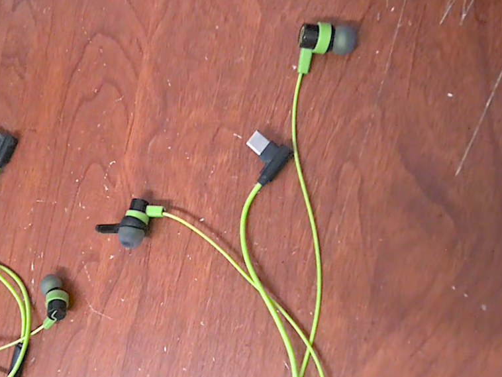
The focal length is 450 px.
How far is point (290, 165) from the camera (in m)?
0.204
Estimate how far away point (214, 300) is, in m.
0.211
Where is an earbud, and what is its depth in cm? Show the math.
Position in the image: (322, 38)
Edge pixels: (300, 48), (354, 48)
Size in pixels = 354 - 300 = 54 px
Real size ≈ 2.3 cm
Depth = focal length · real size / size in pixels = 450 · 2.3 / 54 = 19.2 cm
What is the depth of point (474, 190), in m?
0.173
